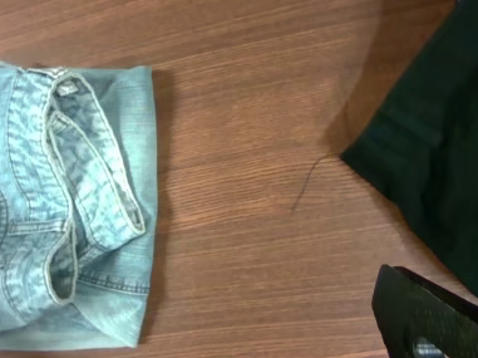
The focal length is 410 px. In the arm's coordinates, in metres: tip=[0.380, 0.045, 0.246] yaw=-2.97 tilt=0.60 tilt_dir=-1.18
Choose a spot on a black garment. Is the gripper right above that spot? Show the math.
Black garment: pixel (472, 148)
Where the gripper would land: (233, 222)
Error right in the picture: about 0.167 m
Error up in the picture: about 0.054 m
Picture right, in the arm's axes = (cos(yaw), sin(yaw)) = (cos(-2.97), sin(-2.97)) = (-0.985, -0.171)
Picture up, in the arm's axes = (-sin(yaw), cos(yaw)) = (0.171, -0.985)
Move = error right * picture right + error up * picture up = 0.167 * (-0.985, -0.171) + 0.054 * (0.171, -0.985) = (-0.155, -0.082) m
Goal = tip + move = (0.380, 0.045) + (-0.155, -0.082) = (0.225, -0.037) m
Distance to move = sqrt((-0.155)^2 + (-0.082)^2) = 0.175 m
Lined up (within 0.02 m)? 0.175 >= 0.02, so no
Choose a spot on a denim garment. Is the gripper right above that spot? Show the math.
Denim garment: pixel (37, 136)
Where the gripper would land: (233, 222)
Error right in the picture: about -0.147 m
Error up in the picture: about 0.067 m
Picture right, in the arm's axes = (cos(yaw), sin(yaw)) = (cos(-2.97), sin(-2.97)) = (-0.985, -0.171)
Picture up, in the arm's axes = (-sin(yaw), cos(yaw)) = (0.171, -0.985)
Move = error right * picture right + error up * picture up = -0.147 * (-0.985, -0.171) + 0.067 * (0.171, -0.985) = (0.156, -0.041) m
Goal = tip + move = (0.380, 0.045) + (0.156, -0.041) = (0.536, 0.004) m
Distance to move = sqrt(0.156^2 + (-0.041)^2) = 0.161 m
Lined up (within 0.02 m)? 0.161 >= 0.02, so no
